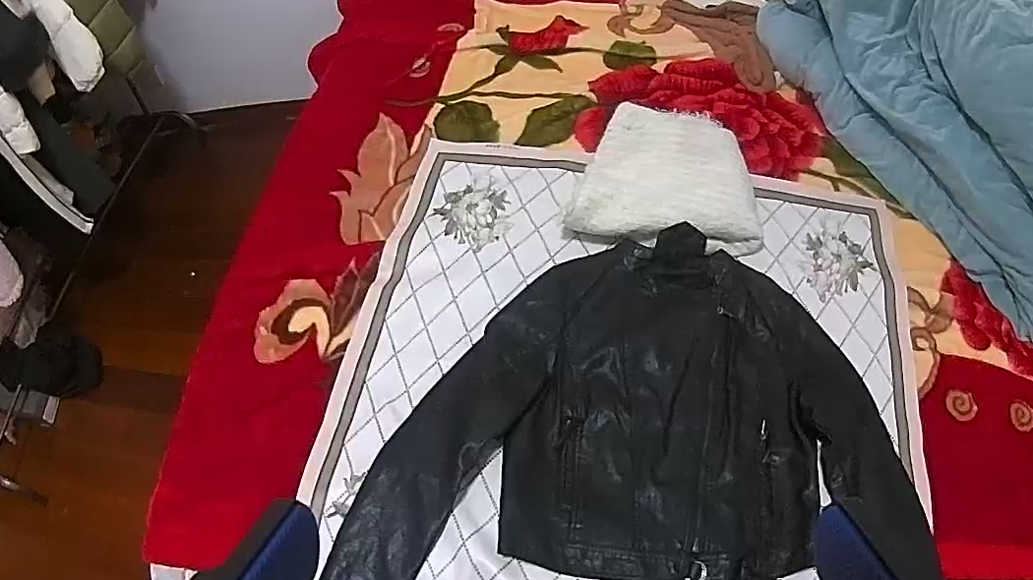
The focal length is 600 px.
Input: Teleop here, how wide is the folded white fluffy garment @ 663,181 so I can set the jaws? A rough figure will do.
Output: approximately 28 cm
Input: Give me the depth of the heaped blue quilt @ 953,102. A rough figure will do.
Output: approximately 89 cm
Input: How far from the white diamond-patterned cloth @ 452,289 is the jacket @ 658,417? A rough figure will do.
Output: approximately 37 cm
Input: please estimate depth for the white diamond-patterned cloth @ 452,289
A rough figure will do.
Output: approximately 91 cm
Input: Looking at this photo, what's the depth of the folded white fluffy garment @ 663,181? A rough figure will do.
Output: approximately 92 cm
Input: How far from the camera would you say the bed @ 245,348 is? A rough figure will do.
Output: approximately 83 cm
